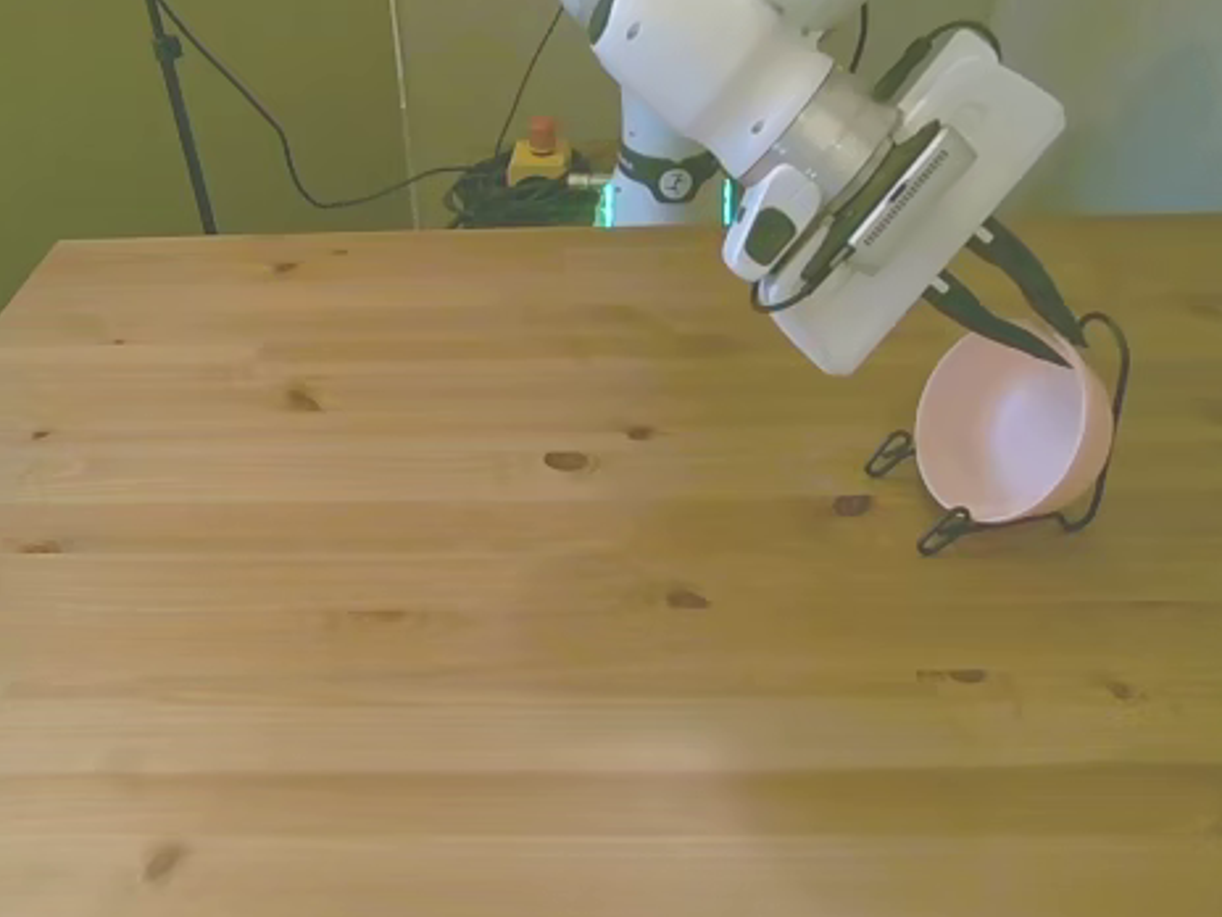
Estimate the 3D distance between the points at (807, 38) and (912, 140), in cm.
8.6
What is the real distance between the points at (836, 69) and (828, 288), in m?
0.123
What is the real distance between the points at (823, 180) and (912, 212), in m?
0.062
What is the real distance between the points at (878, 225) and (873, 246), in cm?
1.2
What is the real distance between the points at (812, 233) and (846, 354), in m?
0.075
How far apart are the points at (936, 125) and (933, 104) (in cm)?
1.2
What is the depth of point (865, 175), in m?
0.578
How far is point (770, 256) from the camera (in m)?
0.588
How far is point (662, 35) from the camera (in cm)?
56.6
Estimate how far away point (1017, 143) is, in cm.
57.8
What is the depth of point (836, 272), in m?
0.603
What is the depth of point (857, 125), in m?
0.566
